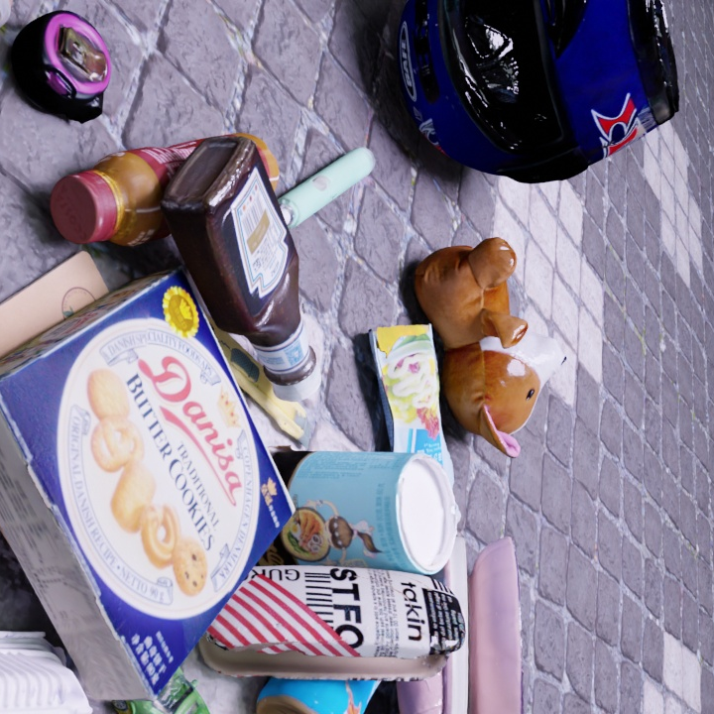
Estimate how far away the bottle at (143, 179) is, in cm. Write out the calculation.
Edges: (53, 222), (272, 153)
Physical size ≈ 14.7 cm
Size in the image = √((272 − 53)² + (222 − 153)²) = 230 px
Focal length ≈ 910 px
Distance = focal length × physical size ÷ size in the image = 910 × 14.7 ÷ 230 = 58.2 cm
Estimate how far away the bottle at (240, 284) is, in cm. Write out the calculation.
Edges: (210, 137), (293, 401)
Physical size ≈ 17.9 cm
Size in the image = √((293 − 210)² + (401 − 137)²) = 277 px
Distance = focal length × physical size ÷ size in the image = 910 × 17.9 ÷ 277 = 58.8 cm
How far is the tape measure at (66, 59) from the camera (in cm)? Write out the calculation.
Edges: (60, 10), (60, 117)
Physical size ≈ 6.4 cm
Size in the image = 117 − 10 = 107 px
Distance = focal length × physical size ÷ size in the image = 910 × 6.4 ÷ 107 = 54.4 cm
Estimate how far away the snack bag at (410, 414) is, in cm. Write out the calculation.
Edges: (425, 324), (451, 485)
Physical size ≈ 14.2 cm
Size in the image = √((451 − 425)² + (485 − 324)²) = 163 px
Distance = focal length × physical size ÷ size in the image = 910 × 14.2 ÷ 163 = 79.3 cm
